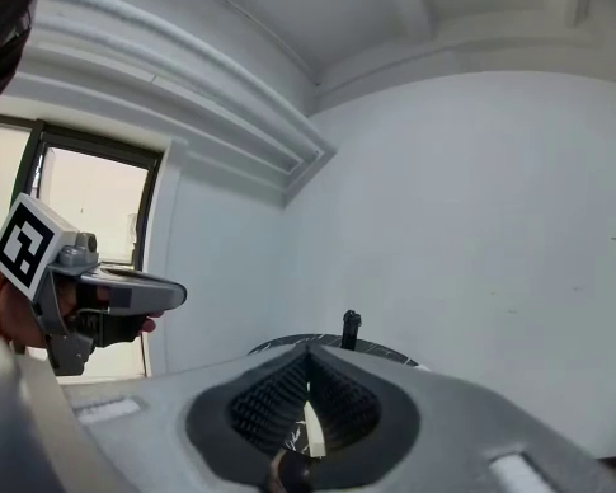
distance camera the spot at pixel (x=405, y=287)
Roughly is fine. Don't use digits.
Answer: one thousand fifty millimetres
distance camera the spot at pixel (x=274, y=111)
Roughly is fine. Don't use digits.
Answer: one thousand fifty-seven millimetres
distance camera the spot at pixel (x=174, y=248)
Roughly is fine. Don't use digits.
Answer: one thousand one hundred two millimetres
